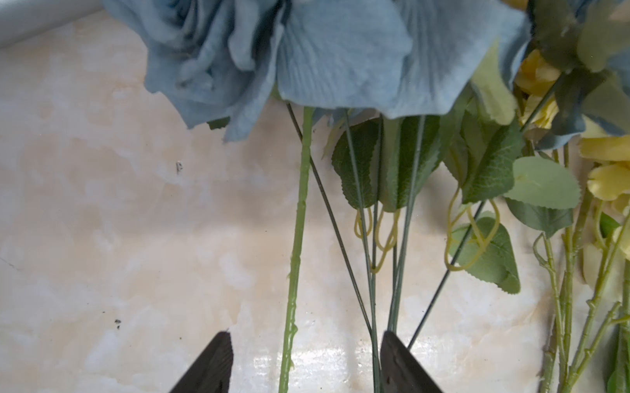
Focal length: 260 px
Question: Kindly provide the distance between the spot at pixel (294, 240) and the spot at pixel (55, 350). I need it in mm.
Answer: Somewhere around 151 mm.

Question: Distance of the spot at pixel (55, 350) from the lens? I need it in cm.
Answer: Estimated at 14.7 cm.

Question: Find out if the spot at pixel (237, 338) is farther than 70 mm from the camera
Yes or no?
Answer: yes

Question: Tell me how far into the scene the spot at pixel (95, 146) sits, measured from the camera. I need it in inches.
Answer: Maybe 5.9 in.

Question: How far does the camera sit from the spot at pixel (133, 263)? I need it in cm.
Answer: I'd estimate 15.4 cm.

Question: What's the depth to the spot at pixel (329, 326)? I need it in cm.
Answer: 17.4 cm from the camera.

